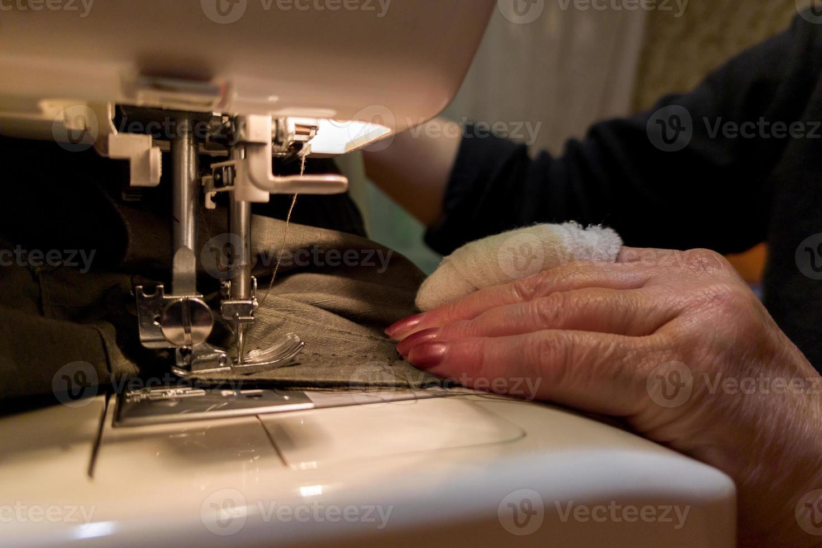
Checking the white gauze bandage against the point at (0, 348), the one with less depth is the point at (0, 348).
The presser foot lies at roughly 207 millimeters from the camera.
Relative to the camera, the point at (390, 392) sits at a depth of 204 millimeters.
The estimated depth of the point at (774, 455) from the camera is 199 millimeters.
Measured from the camera, the point at (127, 57) is 169 millimeters away.
The straight-line distance between the presser foot at (226, 364) and the white gauze bandage at (515, 259) is 87 millimeters.
The Euclidean distance from the point at (0, 348) to the point at (390, 392) measures 93 millimeters.
